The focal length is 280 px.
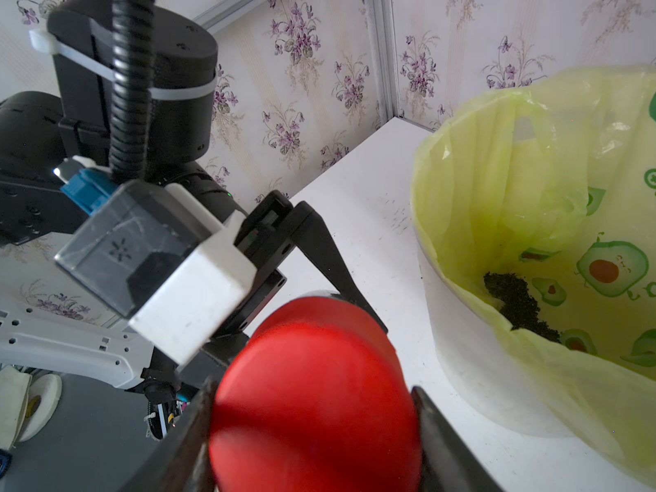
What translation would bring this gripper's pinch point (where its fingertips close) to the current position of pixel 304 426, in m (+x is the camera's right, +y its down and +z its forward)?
(-0.003, -0.003, -0.018)

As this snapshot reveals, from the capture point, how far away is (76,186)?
0.089 m

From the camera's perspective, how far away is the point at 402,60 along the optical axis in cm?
71.1

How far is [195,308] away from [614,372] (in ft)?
0.615

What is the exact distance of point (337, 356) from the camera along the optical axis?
7.9 centimetres

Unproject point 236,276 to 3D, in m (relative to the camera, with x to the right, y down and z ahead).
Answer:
(-0.031, 0.010, 0.092)

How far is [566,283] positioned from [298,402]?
43.1 cm

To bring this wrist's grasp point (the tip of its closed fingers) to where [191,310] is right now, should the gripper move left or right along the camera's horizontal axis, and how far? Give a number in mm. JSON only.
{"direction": "left", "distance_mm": 41}

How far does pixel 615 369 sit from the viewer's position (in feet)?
0.452

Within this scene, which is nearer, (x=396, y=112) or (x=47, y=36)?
(x=47, y=36)

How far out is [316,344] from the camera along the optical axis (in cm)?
7.9

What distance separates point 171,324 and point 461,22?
2.318ft

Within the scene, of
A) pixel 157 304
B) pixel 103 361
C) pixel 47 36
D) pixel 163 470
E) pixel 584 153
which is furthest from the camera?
pixel 103 361

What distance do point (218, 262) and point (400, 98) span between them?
0.842 meters

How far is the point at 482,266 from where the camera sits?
0.428m

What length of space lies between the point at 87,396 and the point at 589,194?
0.910 meters

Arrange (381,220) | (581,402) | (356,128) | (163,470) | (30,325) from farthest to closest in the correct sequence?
(356,128) → (381,220) → (30,325) → (581,402) → (163,470)

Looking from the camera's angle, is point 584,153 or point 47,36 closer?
point 47,36

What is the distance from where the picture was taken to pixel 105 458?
0.489 m

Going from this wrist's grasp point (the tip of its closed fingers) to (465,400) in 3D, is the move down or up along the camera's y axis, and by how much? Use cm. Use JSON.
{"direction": "down", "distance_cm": 15.2}

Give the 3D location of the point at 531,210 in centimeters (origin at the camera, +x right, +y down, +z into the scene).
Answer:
(23.4, -3.8, 33.0)

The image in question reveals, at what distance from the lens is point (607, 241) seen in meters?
0.318

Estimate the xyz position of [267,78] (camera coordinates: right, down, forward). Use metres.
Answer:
(-0.138, -0.351, 0.613)

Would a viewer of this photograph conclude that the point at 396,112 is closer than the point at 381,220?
No

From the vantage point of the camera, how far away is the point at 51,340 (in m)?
0.306

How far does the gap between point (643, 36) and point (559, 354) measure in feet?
1.680

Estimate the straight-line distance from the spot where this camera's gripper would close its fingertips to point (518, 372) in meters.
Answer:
0.131
